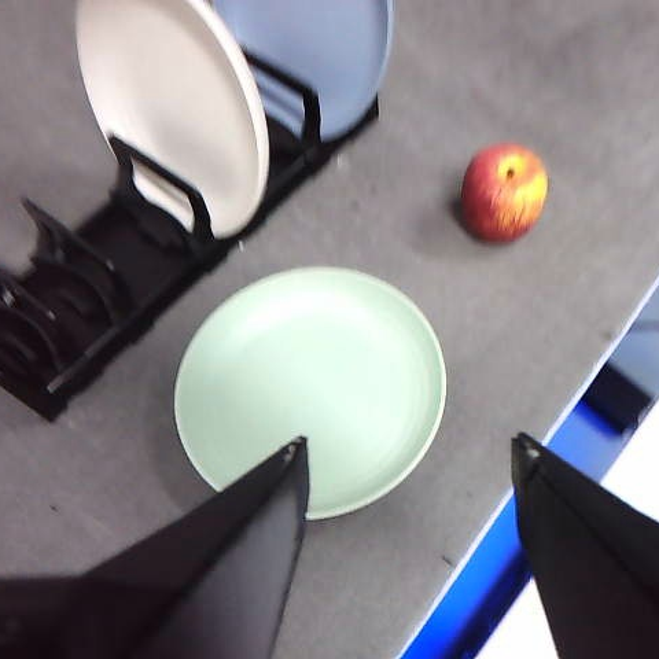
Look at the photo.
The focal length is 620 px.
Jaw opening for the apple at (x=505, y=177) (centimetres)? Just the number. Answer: 7.0
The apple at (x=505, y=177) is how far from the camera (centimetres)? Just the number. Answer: 50.4
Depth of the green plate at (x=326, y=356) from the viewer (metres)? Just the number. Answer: 0.495
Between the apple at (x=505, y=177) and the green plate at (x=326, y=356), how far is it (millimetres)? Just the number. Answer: 204
